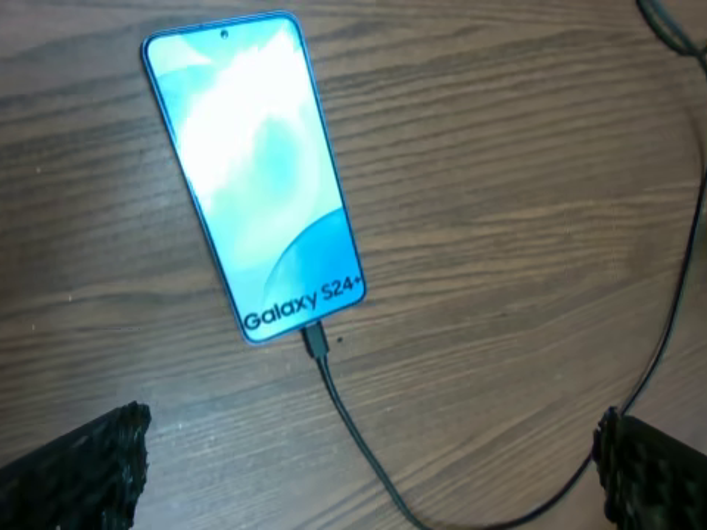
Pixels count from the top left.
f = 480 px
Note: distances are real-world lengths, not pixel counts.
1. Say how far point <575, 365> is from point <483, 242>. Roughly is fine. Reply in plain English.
Just about 152 millimetres.
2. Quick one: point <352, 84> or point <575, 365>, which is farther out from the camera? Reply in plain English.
Point <575, 365> is further.
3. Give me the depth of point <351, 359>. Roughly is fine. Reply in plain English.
It's roughly 297 millimetres from the lens.
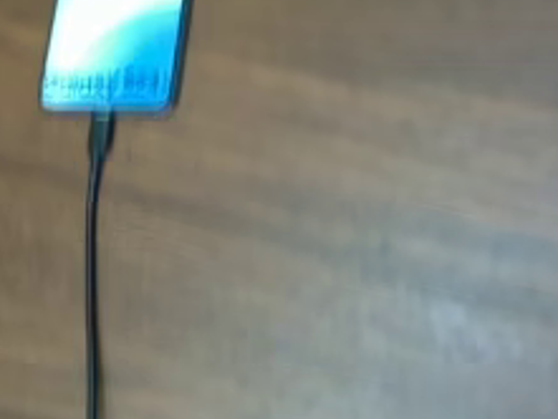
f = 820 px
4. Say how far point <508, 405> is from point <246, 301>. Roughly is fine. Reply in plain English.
Just about 110 millimetres.
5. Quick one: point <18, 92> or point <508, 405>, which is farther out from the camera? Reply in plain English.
Point <18, 92> is further.
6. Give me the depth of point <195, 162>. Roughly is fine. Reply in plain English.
It's roughly 398 millimetres from the lens.
